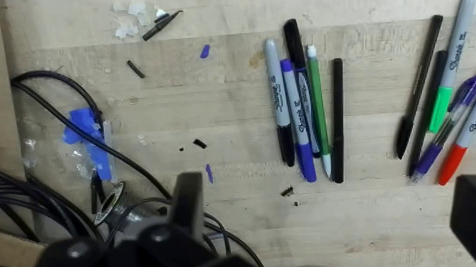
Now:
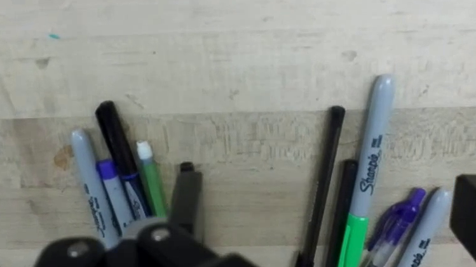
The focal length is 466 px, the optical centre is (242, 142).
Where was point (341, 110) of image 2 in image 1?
[440, 17]
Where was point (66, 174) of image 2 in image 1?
[255, 71]
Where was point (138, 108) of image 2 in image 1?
[309, 23]
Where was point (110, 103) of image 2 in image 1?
[293, 20]
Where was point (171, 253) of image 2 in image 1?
on the gripper
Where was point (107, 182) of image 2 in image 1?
[286, 73]
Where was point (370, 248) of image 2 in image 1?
[450, 110]
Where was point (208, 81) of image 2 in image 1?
[356, 2]
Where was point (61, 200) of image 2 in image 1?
[250, 90]
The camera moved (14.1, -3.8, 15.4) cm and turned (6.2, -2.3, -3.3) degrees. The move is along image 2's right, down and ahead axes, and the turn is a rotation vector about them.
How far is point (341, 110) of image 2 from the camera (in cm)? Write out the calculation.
Same point in image 1: (440, 17)
Lens distortion: small
Corrected for the turn = (440, 17) rotated by (-6.2, 2.3, 3.3) degrees = (463, 80)
Disparity in x = 463 - 341 = 122 px
Pixels from centre = 463 - 242 = 221 px
Depth = (focal length * move right - pixels from centre * move ahead) / disparity = (466 * 14.1 - 221 * 15.4) / 122 = (6570.6 - 3403.4) / 122 = 3167.2 / 122 = 26.0 cm
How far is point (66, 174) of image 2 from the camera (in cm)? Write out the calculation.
Same point in image 1: (255, 71)
Lens distortion: small
Corrected for the turn = (255, 71) rotated by (-6.2, 2.3, 3.3) degrees = (276, 123)
Disparity in x = 276 - 66 = 210 px
Pixels from centre = 276 - 242 = 34 px
Depth = (focal length * move right - pixels from centre * move ahead) / disparity = (466 * 14.1 - 34 * 15.4) / 210 = (6570.6 - 523.6) / 210 = 6047 / 210 = 28.8 cm
